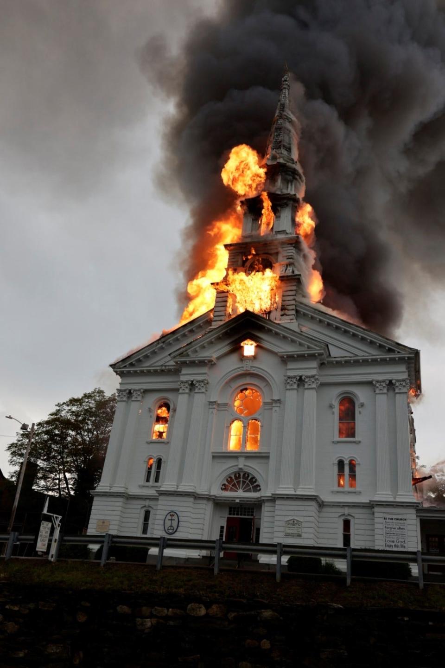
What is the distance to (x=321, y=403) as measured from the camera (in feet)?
111

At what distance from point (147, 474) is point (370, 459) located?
13826 millimetres

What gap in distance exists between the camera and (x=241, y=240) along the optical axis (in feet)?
140

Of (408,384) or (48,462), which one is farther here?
(48,462)

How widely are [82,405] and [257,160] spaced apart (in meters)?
28.5

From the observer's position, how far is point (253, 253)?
40625 mm

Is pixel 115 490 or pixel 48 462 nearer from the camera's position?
pixel 115 490

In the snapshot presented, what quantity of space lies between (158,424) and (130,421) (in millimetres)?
1906

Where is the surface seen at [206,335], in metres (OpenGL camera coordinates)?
(-1.04, -0.08, -36.44)

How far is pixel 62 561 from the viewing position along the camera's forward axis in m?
21.3

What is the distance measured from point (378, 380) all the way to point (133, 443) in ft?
52.4

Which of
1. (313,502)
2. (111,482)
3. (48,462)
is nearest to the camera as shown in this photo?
(313,502)

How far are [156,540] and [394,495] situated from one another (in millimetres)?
15100

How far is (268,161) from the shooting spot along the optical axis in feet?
157

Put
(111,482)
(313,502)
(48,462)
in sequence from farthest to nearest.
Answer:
(48,462) → (111,482) → (313,502)

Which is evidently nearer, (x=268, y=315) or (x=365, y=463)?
(x=365, y=463)

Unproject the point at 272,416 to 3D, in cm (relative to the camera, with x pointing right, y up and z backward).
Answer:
(299, -494, -3381)

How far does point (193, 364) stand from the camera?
3638cm

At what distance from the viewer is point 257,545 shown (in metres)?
19.9

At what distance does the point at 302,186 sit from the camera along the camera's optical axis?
48.8 meters

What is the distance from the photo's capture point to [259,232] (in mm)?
43438

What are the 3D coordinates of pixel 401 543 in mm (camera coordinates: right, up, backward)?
(9092, -10648, -28641)

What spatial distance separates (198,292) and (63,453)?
21027mm
